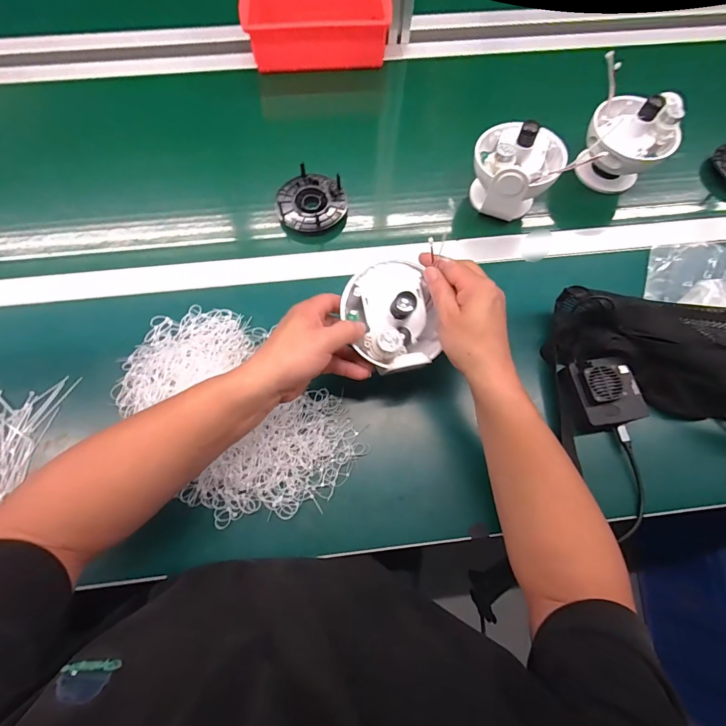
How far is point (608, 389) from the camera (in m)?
0.421
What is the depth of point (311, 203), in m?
0.535
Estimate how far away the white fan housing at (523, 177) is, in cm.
51.7
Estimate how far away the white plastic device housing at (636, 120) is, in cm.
54.4
